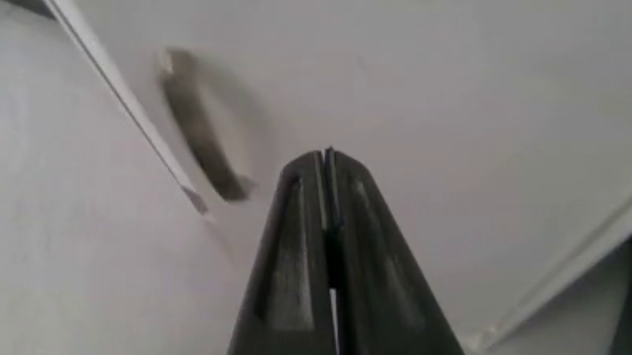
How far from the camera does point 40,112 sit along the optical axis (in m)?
1.081

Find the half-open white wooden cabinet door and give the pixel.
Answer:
(500, 40)

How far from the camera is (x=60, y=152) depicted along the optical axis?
1.026 metres

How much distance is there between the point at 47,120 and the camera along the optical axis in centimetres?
106.9

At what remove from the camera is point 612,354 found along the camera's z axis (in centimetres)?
78.3
